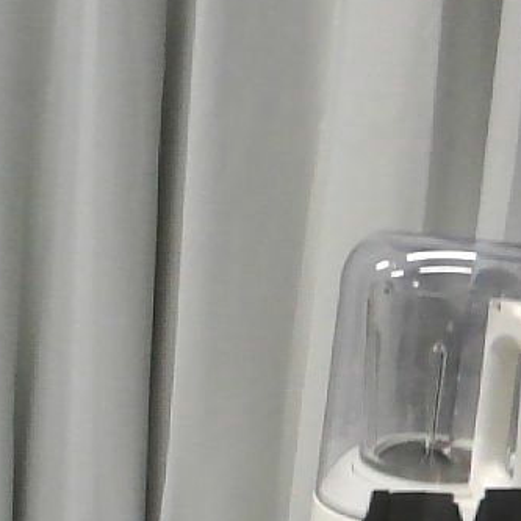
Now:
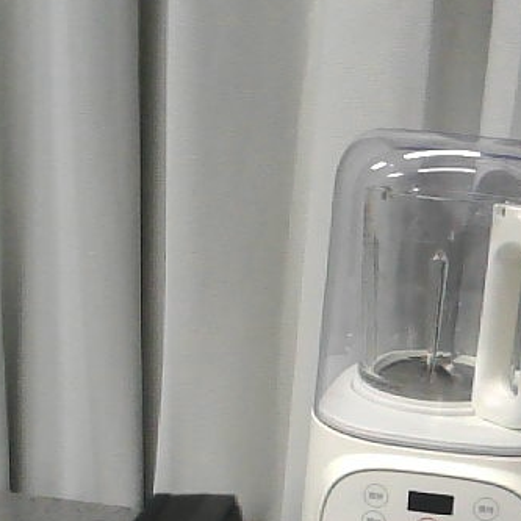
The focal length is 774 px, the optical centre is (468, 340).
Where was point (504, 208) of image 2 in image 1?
[499, 304]
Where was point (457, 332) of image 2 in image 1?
[455, 416]
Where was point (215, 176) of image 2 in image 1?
[228, 268]
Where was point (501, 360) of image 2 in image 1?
[497, 445]
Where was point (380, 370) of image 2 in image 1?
[381, 452]
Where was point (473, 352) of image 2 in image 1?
[470, 436]
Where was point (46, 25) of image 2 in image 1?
[77, 131]
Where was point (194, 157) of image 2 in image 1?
[210, 251]
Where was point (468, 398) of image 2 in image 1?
[466, 480]
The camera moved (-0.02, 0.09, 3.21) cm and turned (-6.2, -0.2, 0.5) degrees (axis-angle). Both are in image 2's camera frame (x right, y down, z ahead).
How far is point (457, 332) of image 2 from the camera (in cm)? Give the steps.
In image 1: (455, 416)
Lens distortion: small
Corrected for the turn = (455, 416) rotated by (6.2, 0.2, -0.5) degrees = (458, 332)
Parallax in x = 458 - 457 = 1 px, too small to triangulate
Depth: about 57.6 cm
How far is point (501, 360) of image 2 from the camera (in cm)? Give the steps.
In image 1: (497, 445)
Lens distortion: small
Corrected for the turn = (497, 445) rotated by (6.2, 0.2, -0.5) degrees = (500, 360)
Parallax in x = 500 - 501 = -1 px, too small to triangulate
Depth: about 55.7 cm
